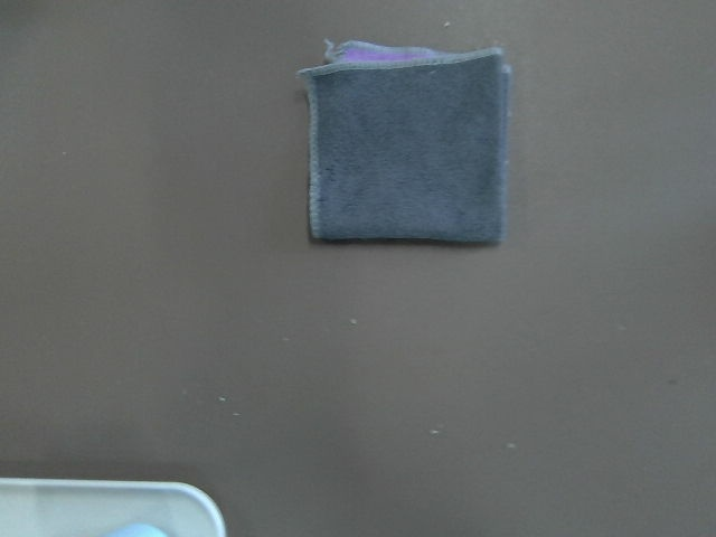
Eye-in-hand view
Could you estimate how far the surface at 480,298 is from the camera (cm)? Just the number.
32.6
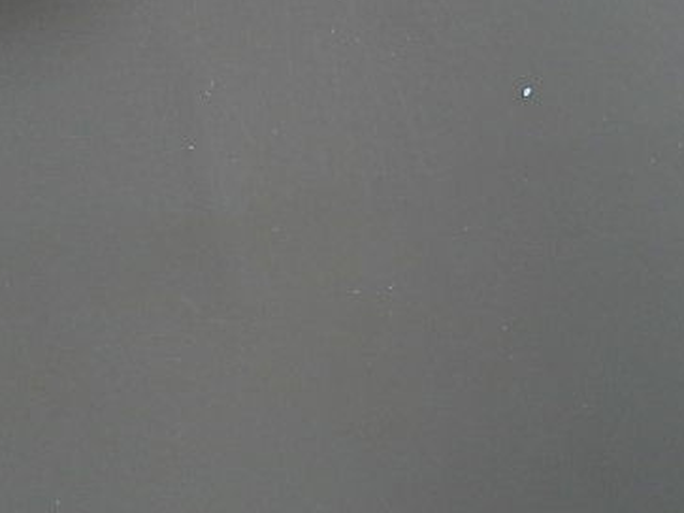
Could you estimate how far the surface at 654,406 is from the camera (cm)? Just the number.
32.8
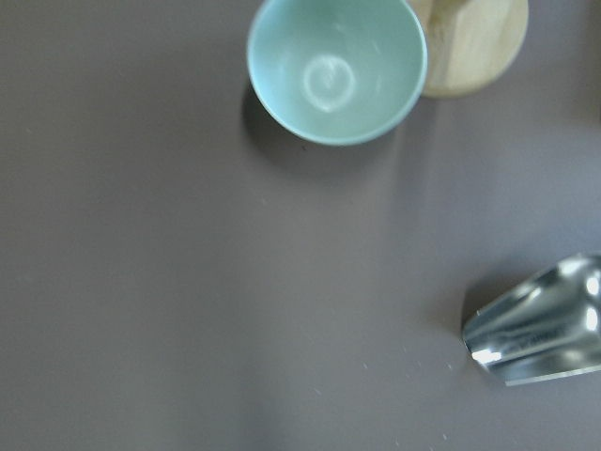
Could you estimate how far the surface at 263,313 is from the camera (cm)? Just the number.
37.6
